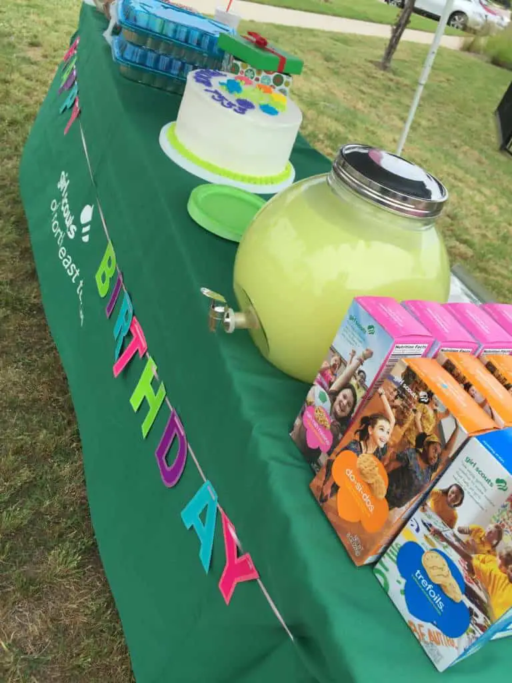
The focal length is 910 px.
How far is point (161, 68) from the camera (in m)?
1.877
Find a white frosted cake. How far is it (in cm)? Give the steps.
Location: (235, 126)
Edge pixels: (181, 103), (290, 151)
Apparent size = sqrt((290 - 181)^2 + (151 - 103)^2) = 119 px
Physical size: about 20.4 cm
Distance = focal length * physical size / apparent size = 910 * 20.4 / 119 = 156.0 cm
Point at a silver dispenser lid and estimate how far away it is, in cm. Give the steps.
Location: (389, 181)
Edge pixels: (335, 159), (444, 204)
Apparent size = sqrt((444 - 335)^2 + (204 - 159)^2) = 118 px
Physical size: about 13.9 cm
Distance = focal length * physical size / apparent size = 910 * 13.9 / 118 = 107.2 cm
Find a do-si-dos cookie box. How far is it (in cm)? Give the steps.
Location: (396, 454)
Edge pixels: (341, 540), (449, 374)
Apparent size = sqrt((449 - 341)^2 + (540 - 374)^2) = 198 px
Physical size: about 20.4 cm
Distance = focal length * physical size / apparent size = 910 * 20.4 / 198 = 93.8 cm
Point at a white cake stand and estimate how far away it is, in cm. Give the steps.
Location: (215, 175)
Edge pixels: (160, 145), (280, 191)
Apparent size = sqrt((280 - 160)^2 + (191 - 145)^2) = 129 px
Physical size: about 22.3 cm
Distance = focal length * physical size / apparent size = 910 * 22.3 / 129 = 157.3 cm
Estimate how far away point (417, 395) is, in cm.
91.9
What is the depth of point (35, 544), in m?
1.580
